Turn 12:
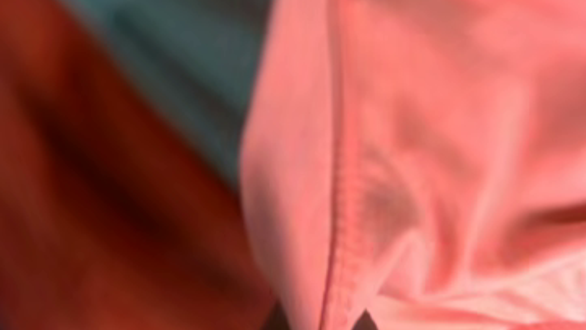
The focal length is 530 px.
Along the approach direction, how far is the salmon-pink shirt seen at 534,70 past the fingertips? 11.2 cm
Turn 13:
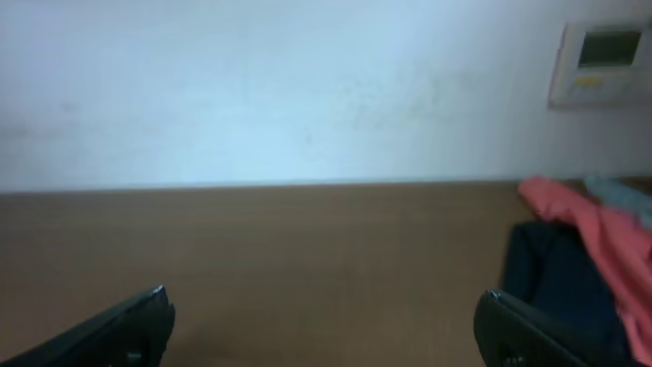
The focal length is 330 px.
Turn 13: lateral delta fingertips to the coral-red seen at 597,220 32.4 cm right
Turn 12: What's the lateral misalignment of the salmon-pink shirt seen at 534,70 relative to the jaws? 8.0 cm right
